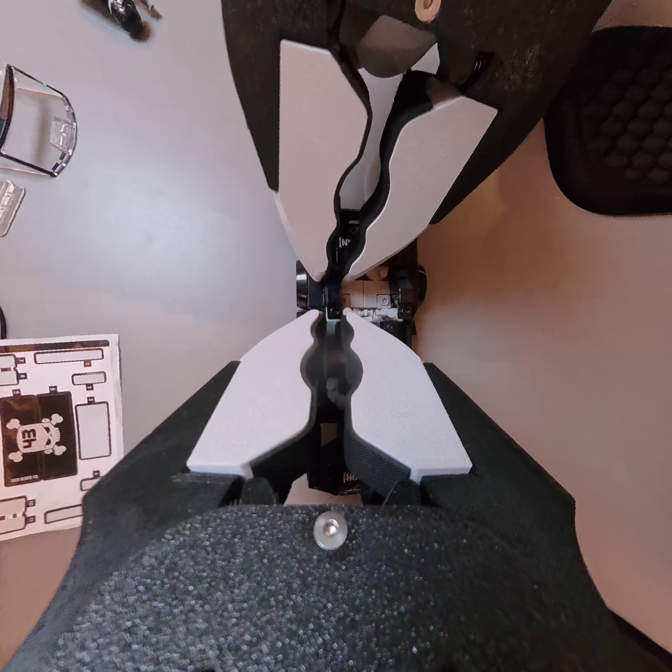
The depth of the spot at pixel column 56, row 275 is 0.163 m.
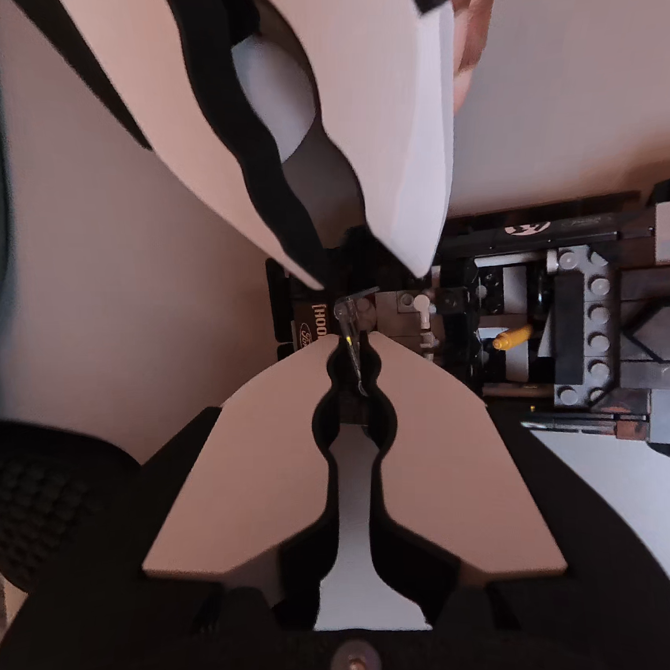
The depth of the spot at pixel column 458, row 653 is 0.047 m.
